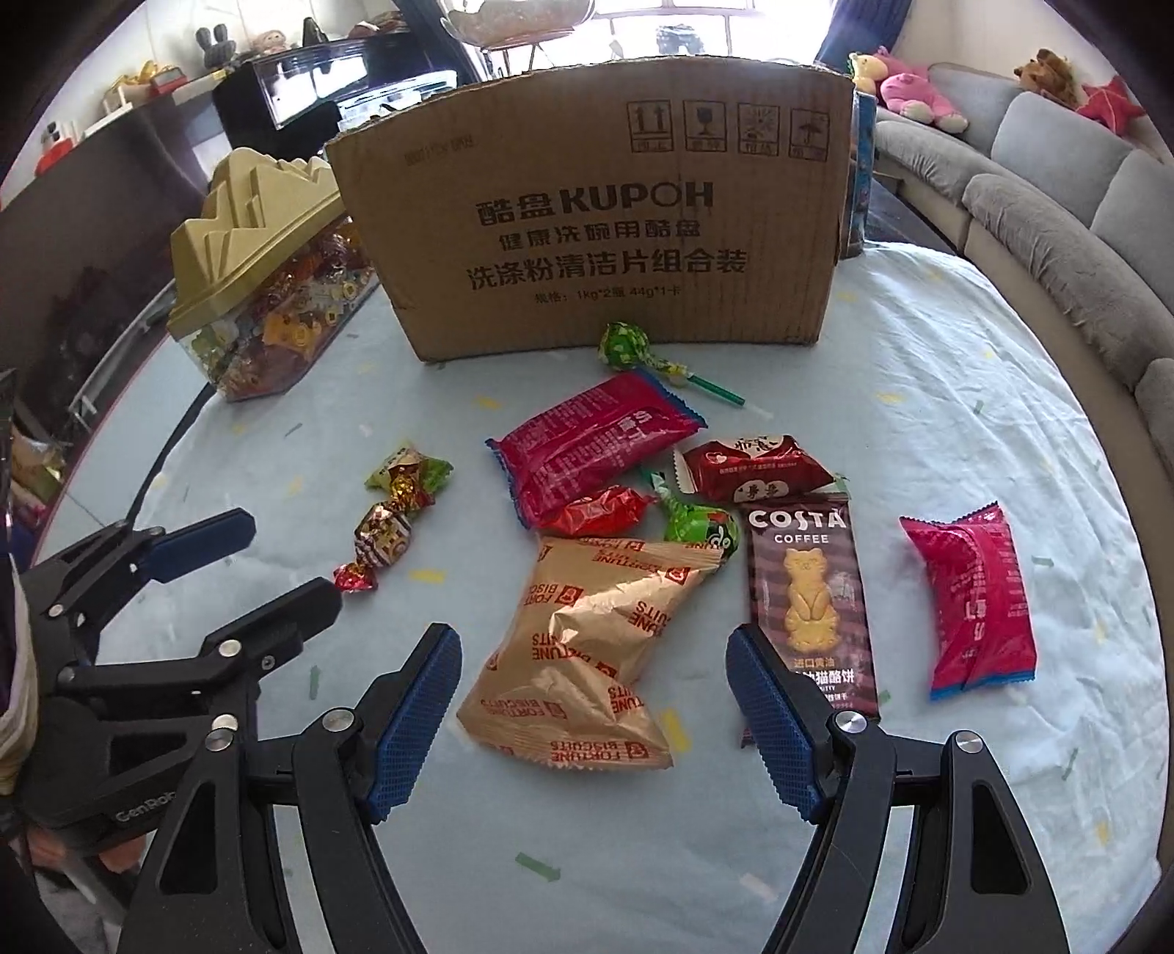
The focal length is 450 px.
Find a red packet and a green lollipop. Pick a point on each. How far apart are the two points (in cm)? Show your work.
Red packet: at (595, 448), depth ~ 17.2 cm
Green lollipop: at (632, 349), depth ~ 20.7 cm
Gap in the image plane ~ 5.6 cm
Depth gap = 20.7 - 17.2 = 3.5 cm
Distance = sqrt(gap in the image plane**2 + depth gap**2) = sqrt(5.6**2 + 3.5**2) = 6.6 cm
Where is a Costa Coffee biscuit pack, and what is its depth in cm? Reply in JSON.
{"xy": [804, 588], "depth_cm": 13.9}
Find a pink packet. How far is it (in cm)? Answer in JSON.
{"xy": [973, 602], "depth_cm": 10.5}
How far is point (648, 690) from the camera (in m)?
0.137
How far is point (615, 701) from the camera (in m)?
0.106
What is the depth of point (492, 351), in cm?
24.2
